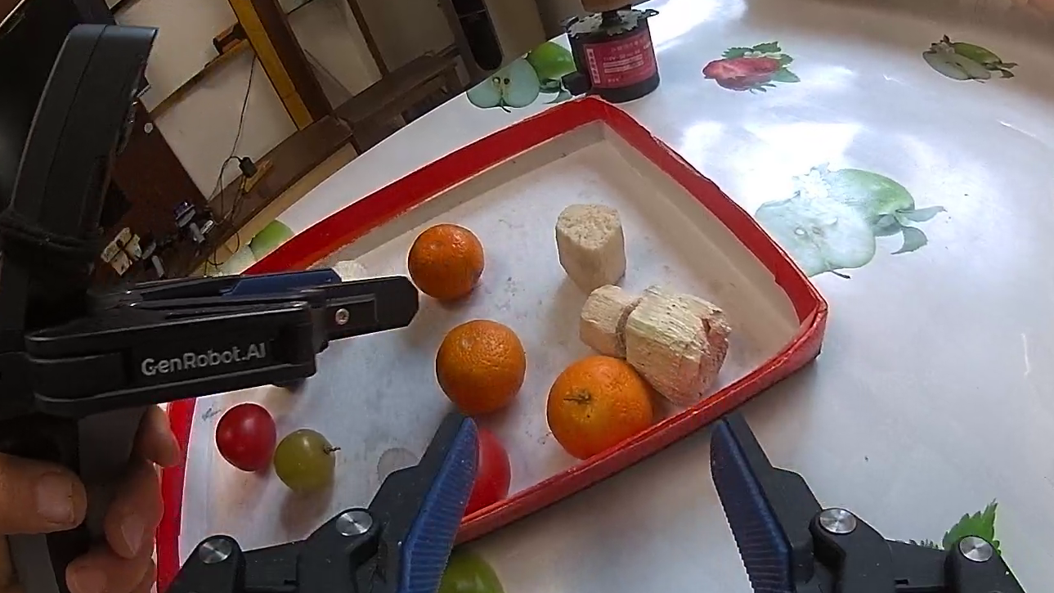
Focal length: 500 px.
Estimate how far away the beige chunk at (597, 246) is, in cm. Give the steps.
True size ≈ 2.7 cm
Edge pixels: (559, 252), (624, 242)
Size in the image = √((624 - 559)² + (252 - 242)²) = 66 px
Distance = focal length × true size / size in the image = 500 × 2.7 / 66 = 20.5 cm
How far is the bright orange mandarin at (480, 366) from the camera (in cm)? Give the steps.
True size ≈ 3.4 cm
Edge pixels: (474, 321), (487, 412)
Size in the image = √((487 - 474)² + (412 - 321)²) = 92 px
Distance = focal length × true size / size in the image = 500 × 3.4 / 92 = 18.5 cm
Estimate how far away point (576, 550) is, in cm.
15.1
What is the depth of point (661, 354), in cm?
16.1
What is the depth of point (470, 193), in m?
0.29
